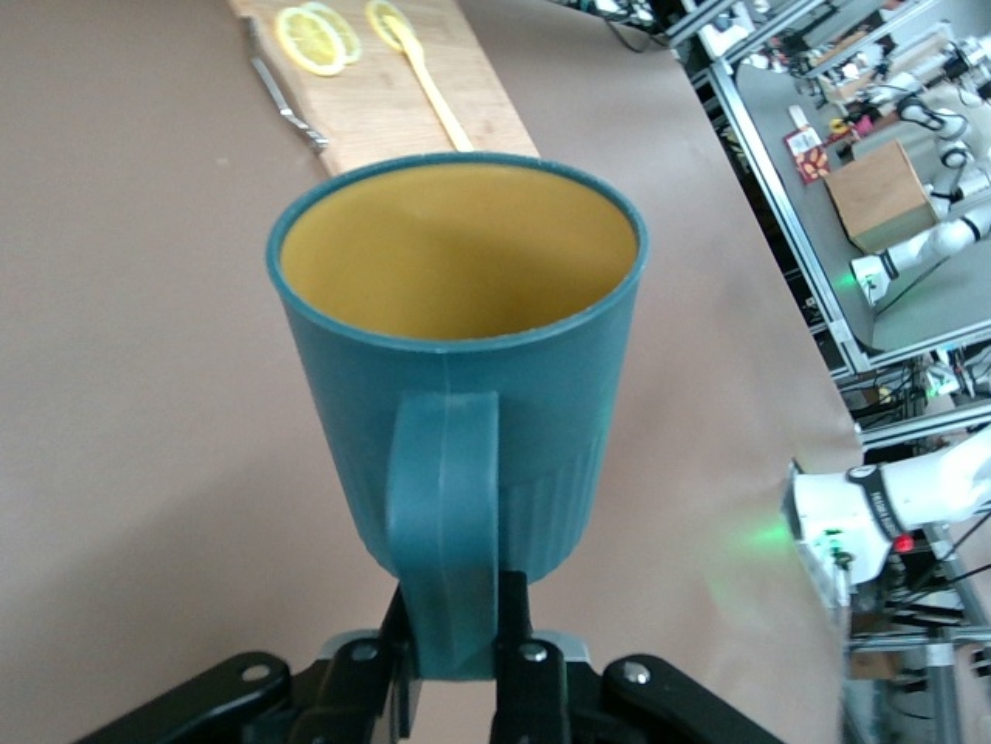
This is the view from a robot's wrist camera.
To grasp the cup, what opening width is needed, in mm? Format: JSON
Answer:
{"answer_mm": 67}
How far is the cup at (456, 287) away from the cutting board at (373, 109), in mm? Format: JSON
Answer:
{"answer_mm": 438}
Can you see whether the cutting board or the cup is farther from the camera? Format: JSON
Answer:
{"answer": "cutting board"}
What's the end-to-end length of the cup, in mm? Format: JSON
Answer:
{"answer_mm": 110}
